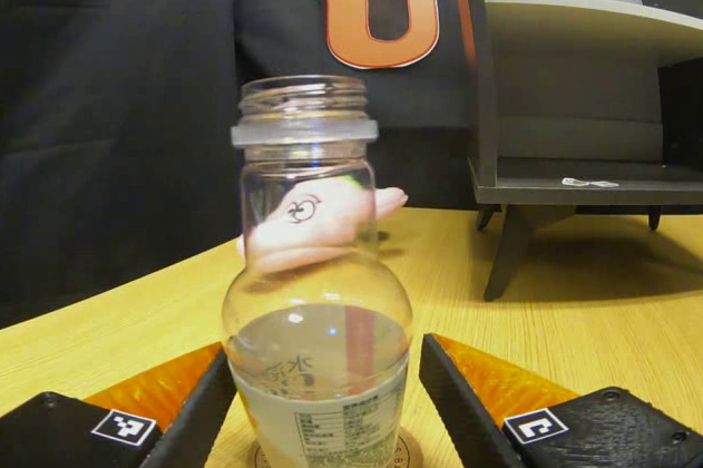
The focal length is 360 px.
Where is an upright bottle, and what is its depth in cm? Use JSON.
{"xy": [318, 318], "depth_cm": 9.5}
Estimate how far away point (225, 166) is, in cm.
83.4
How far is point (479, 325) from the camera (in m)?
0.294
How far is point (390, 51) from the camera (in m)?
0.681
